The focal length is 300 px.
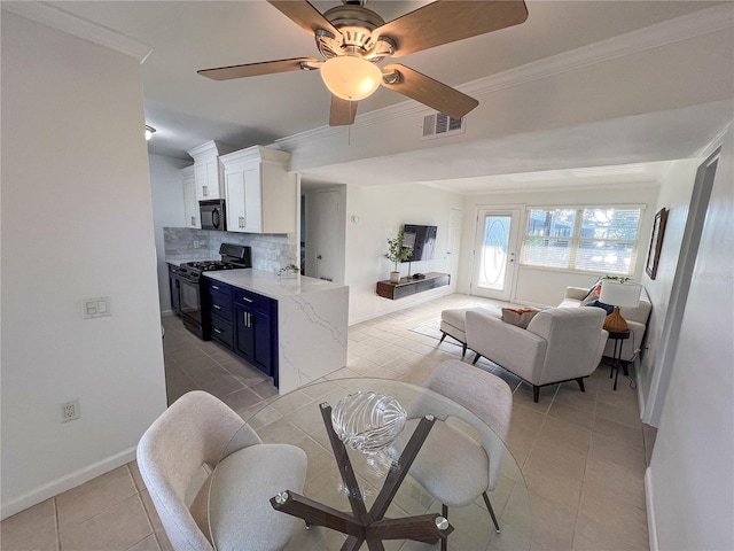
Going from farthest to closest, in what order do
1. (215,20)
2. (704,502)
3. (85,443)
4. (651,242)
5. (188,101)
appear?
(651,242) > (188,101) > (85,443) > (215,20) > (704,502)

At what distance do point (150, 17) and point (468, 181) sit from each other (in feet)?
16.3

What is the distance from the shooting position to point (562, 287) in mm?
5828

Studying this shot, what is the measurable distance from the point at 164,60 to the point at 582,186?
627cm

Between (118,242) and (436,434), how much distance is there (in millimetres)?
2098

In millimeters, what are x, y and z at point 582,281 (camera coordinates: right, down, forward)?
(4065, 119, 5633)

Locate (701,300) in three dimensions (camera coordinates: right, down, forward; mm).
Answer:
(1693, 125, 1509)

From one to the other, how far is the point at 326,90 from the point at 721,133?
2.40 meters

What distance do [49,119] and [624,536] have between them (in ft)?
11.9

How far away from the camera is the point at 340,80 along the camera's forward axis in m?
1.12

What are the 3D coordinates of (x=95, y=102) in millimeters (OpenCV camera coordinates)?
(-1469, -935, 1614)

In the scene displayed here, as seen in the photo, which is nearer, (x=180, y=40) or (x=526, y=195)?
(x=180, y=40)

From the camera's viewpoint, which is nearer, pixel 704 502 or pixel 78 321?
pixel 704 502

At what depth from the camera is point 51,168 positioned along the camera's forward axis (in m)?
1.52

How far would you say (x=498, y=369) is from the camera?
339 centimetres

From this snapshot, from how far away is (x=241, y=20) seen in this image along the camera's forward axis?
4.74 feet

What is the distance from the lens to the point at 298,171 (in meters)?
3.33

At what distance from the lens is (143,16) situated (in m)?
1.46

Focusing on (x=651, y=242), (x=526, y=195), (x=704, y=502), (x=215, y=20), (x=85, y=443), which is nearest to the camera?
(x=704, y=502)

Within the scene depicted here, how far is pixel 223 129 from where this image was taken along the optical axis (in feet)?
10.2

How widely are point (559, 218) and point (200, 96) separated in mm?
6164

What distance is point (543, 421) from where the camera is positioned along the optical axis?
244cm

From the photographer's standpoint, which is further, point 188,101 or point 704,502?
point 188,101
